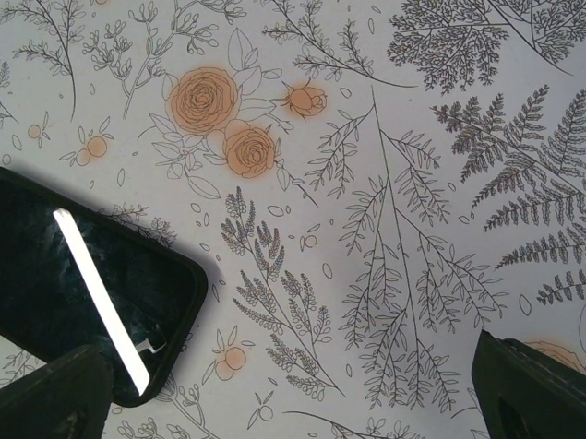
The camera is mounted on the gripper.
(1) If the gripper is at the image centre, which way, right or left, must it move in the image to reach the phone?
A: left
B: right
Solution: A
(2) Where, right or left, would the phone be in a top-bottom flipped copy of the picture?
A: left
B: right
Solution: A
